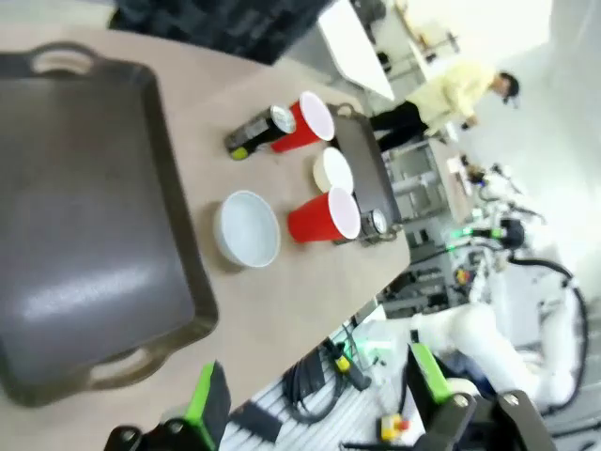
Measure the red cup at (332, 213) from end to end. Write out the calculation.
Real span: about 13.5 cm
Opposite edges: (289, 216), (358, 212)
Span in pixels = sqrt((358 - 289)^2 + (216 - 212)^2) = 69 px
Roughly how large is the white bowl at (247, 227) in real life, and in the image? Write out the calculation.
Real span: about 12.3 cm
Opposite edges: (247, 191), (247, 266)
Span in pixels = 266 - 191 = 75 px
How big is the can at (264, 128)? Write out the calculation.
Real span: about 12.5 cm
Opposite edges: (227, 148), (291, 114)
Span in pixels = sqrt((291 - 227)^2 + (148 - 114)^2) = 72 px
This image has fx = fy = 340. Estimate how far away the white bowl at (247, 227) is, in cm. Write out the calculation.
Distance from the camera = focal length * real span / span in pixels = 340 * 12.3 / 75 = 55.8 cm
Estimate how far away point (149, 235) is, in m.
0.421
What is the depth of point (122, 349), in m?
0.349
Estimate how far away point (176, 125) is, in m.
0.504
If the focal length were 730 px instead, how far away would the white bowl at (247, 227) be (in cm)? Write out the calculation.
Distance from the camera = focal length * real span / span in pixels = 730 * 12.3 / 75 = 119.7 cm
